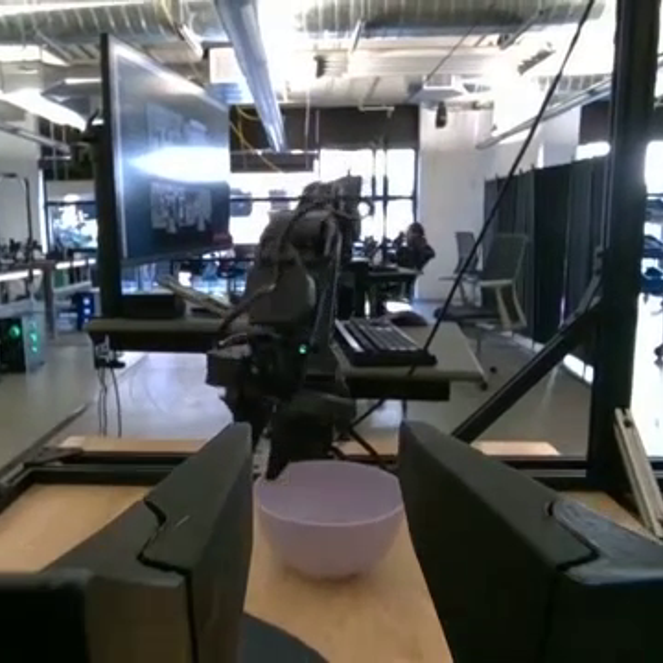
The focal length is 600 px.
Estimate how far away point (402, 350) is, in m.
1.112
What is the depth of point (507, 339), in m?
4.482
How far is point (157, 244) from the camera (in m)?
1.237
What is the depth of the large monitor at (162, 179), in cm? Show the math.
Physical span ≈ 41.0 cm
Opposite edges: (161, 66), (164, 257)
Span in the image = sqrt((164 - 161)^2 + (257 - 66)^2) = 191 px
Depth = focal length * physical span / span in the image = 600 * 41.0 / 191 = 128.8 cm
